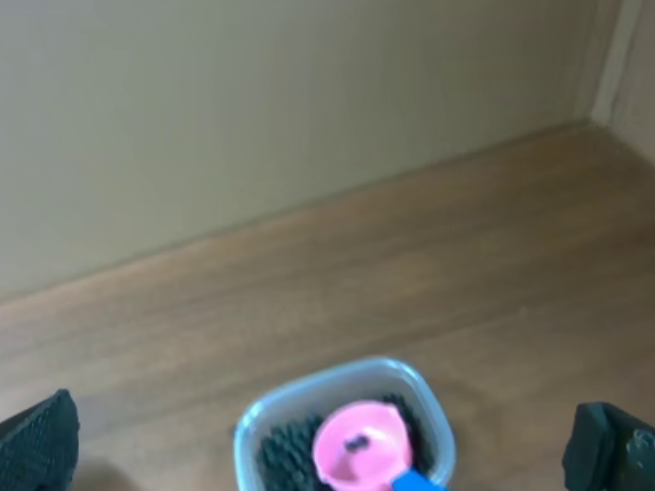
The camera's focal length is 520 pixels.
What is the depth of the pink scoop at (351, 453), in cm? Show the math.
Real span ≈ 7.4 cm
Opposite edges: (314, 463), (408, 440)
Apparent span = √((408 − 314)² + (463 − 440)²) = 97 px
Depth = focal length × real span / apparent span = 520 × 7.4 / 97 = 39.7 cm
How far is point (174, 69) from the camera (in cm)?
52.7
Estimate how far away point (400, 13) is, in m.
0.560
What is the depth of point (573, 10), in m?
0.623
